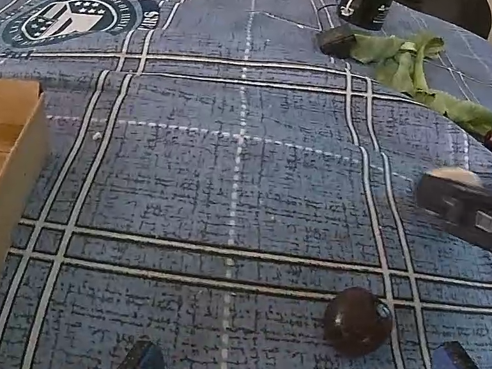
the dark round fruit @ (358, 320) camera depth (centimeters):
14.3
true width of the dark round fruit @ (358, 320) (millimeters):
26
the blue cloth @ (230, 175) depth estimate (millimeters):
187
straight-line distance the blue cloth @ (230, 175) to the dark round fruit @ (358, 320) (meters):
0.093
